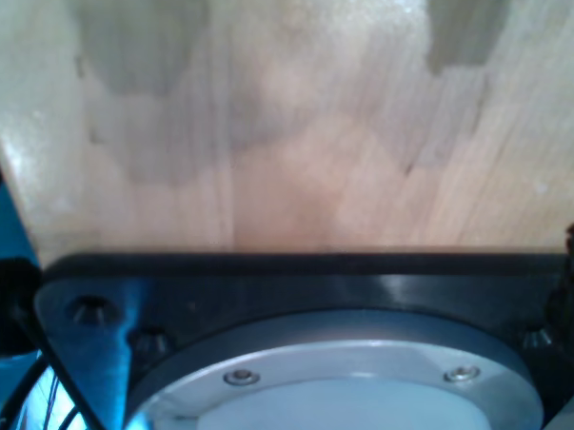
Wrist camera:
Operator: What's the distance from my viewpoint to the spot at pixel x=226, y=25?
a) 17 centimeters
b) 9 centimeters
Robot: b
Operator: From the camera, how far is the wooden desk near x=296, y=132?
a) 6 centimeters
b) 11 centimeters
c) 4 centimeters
d) 2 centimeters
Robot: b
Operator: How far away does the spot at pixel x=232, y=49 sit from the point where this was shot?
a) 9 centimeters
b) 4 centimeters
c) 6 centimeters
d) 15 centimeters
Robot: a
Operator: From where the camera is, is the spot at pixel x=132, y=415 the more distant one compared to the spot at pixel x=262, y=130?
a) No
b) Yes
Robot: b
